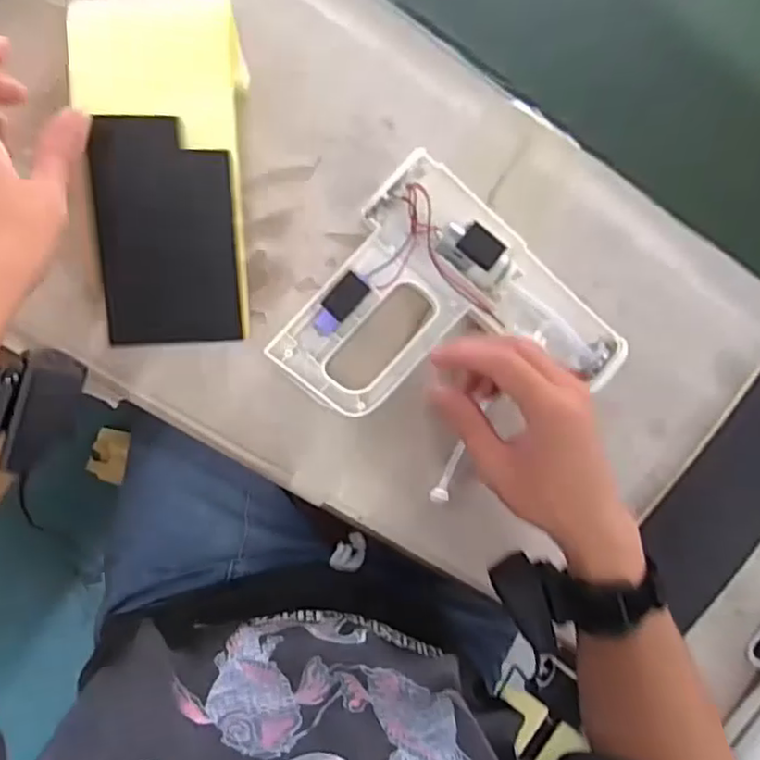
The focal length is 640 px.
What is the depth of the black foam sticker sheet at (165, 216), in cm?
42.0
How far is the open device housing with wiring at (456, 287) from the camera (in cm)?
46.5
